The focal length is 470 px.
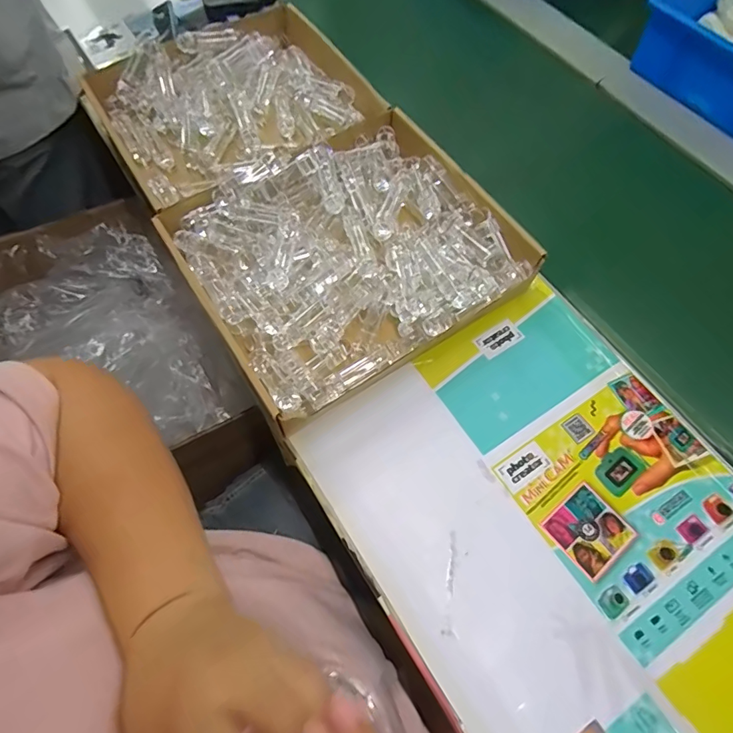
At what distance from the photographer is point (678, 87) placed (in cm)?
66.5

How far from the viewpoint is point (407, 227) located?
0.507m

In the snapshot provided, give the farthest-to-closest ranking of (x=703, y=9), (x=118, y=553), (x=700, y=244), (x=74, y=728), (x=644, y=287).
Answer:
1. (x=644, y=287)
2. (x=700, y=244)
3. (x=703, y=9)
4. (x=118, y=553)
5. (x=74, y=728)

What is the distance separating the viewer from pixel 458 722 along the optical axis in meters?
0.357

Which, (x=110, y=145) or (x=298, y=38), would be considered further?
(x=298, y=38)

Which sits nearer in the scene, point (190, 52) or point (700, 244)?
point (190, 52)

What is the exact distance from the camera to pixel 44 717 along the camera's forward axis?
19.8 cm

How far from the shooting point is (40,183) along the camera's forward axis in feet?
2.716

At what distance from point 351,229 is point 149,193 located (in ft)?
0.855

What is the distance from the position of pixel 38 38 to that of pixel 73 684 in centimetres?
76.5

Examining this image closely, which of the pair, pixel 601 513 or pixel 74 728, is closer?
pixel 74 728

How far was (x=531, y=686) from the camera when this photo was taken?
366 millimetres

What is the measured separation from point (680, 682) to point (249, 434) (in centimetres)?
48.0

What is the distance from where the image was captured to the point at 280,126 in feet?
2.044

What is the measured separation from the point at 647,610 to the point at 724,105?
0.657 m

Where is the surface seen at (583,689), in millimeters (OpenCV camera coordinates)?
(169, 252, 365)

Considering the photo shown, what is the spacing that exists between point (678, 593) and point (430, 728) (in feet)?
0.876

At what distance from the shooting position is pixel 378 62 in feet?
3.333

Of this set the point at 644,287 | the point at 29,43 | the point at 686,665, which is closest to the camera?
the point at 686,665

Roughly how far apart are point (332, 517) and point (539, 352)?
0.267 metres

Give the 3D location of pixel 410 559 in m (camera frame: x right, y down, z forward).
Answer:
(0.038, 0.169, 0.411)

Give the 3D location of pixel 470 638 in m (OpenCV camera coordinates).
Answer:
(0.085, 0.221, 0.381)

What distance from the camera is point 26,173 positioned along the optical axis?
71.3 centimetres
